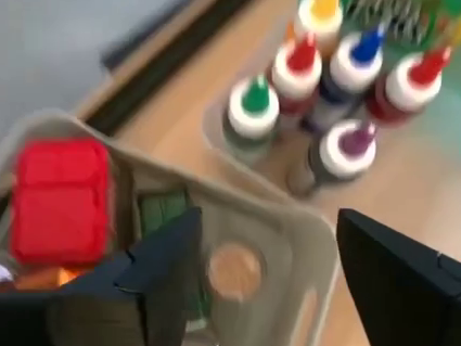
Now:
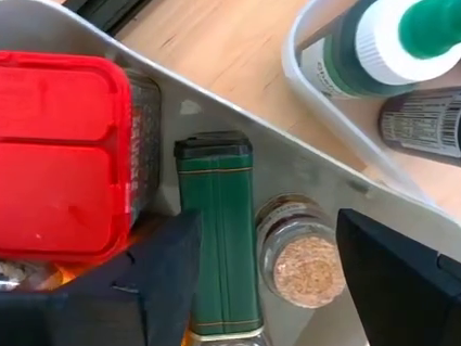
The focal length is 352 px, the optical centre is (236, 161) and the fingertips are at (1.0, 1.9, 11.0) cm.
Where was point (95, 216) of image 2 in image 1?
[82, 226]
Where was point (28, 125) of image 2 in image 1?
[49, 176]
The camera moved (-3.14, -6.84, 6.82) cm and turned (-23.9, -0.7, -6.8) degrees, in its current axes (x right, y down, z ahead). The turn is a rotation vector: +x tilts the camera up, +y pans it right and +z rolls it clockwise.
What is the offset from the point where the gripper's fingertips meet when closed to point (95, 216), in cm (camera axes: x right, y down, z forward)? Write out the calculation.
Match in image 1: (82, 226)
Lens distortion: small
Without the rotation = (82, 226) rotated by (23.9, 0.7, 6.8) degrees = (86, 58)
Shift in y = 58 - 216 = -158 px
Pixels from centre = 58 - 161 = -103 px
Depth = (focal length * move down - pixels from centre * move ahead) / shift = (352 * (-6.84) - (-103) * 6.82) / (-158) = (-2407.68 - (-702.46)) / (-158) = -1705.22 / (-158) = 10.8 cm
Right of the camera = (x - centre x) * depth / focal length = (95 - 236) * 10.8 / 352 = -4.3 cm
Down from the camera = (y - centre y) * depth / focal length = (216 - 161) * 10.8 / 352 = 1.7 cm
Offset = (right, down, depth) - fingertips = (-4.3, 1.7, 10.8) - (1.0, 1.9, 11.0) = (-5.3, -0.2, -0.2) cm
Would the fingertips close on that exact spot? no
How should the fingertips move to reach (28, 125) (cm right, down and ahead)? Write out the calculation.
Match in image 1: (49, 176)
Lens distortion: small
Without the rotation = (49, 176) rotated by (23.9, 0.7, 6.8) degrees = (47, -2)
Shift in y = -2 - 125 = -127 px
Pixels from centre = -2 - 161 = -163 px
Depth = (focal length * move down - pixels from centre * move ahead) / shift = (352 * (-6.84) - (-163) * 6.82) / (-127) = (-2407.68 - (-1111.66)) / (-127) = -1296.02 / (-127) = 10.2 cm
Right of the camera = (x - centre x) * depth / focal length = (28 - 236) * 10.2 / 352 = -6.0 cm
Down from the camera = (y - centre y) * depth / focal length = (125 - 161) * 10.2 / 352 = -1.0 cm
Offset = (right, down, depth) - fingertips = (-6.0, -1.0, 10.2) - (1.0, 1.9, 11.0) = (-7.0, -2.9, -0.8) cm
Would the fingertips close on that exact spot? no
